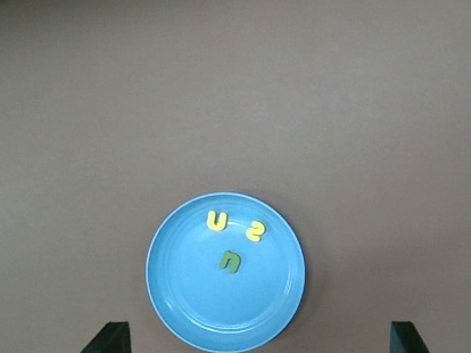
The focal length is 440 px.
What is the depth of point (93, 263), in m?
0.577
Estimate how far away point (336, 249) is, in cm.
55.9
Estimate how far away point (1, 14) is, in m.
0.591
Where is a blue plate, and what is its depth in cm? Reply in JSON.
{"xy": [224, 276], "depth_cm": 56.0}
